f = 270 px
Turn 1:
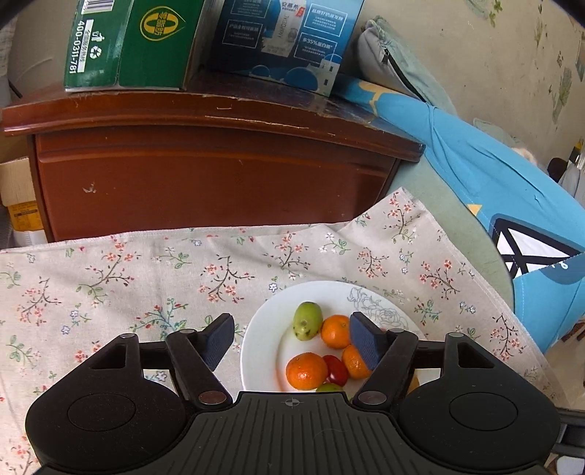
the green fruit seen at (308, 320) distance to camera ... 9.2 in
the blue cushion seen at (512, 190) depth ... 8.8 in
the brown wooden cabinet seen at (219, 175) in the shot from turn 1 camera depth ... 10.6 in
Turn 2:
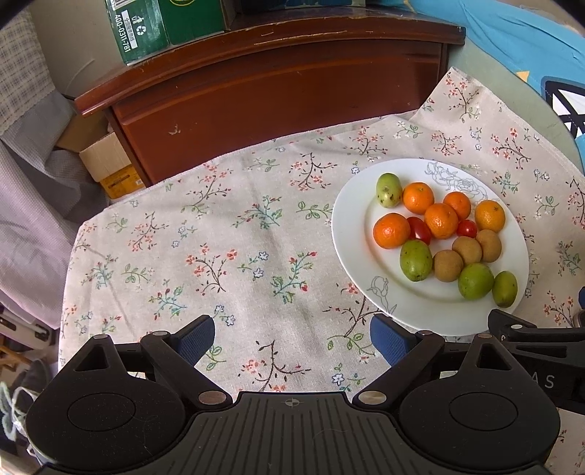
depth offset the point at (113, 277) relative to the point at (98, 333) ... 1.5 in
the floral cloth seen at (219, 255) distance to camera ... 10.0 in
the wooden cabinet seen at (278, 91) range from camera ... 11.0 in
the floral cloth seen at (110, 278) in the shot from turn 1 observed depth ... 8.9 in
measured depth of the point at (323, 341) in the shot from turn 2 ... 7.9 in
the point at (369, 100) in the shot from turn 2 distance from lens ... 12.4 in
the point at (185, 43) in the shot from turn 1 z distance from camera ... 6.1 in
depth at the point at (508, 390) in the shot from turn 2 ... 2.0 in
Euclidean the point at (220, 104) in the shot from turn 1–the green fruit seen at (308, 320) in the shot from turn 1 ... 8.0 in
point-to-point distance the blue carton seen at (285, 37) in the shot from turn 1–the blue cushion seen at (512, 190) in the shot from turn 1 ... 16.3 in
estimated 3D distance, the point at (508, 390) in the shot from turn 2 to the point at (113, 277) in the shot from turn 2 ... 13.1 in
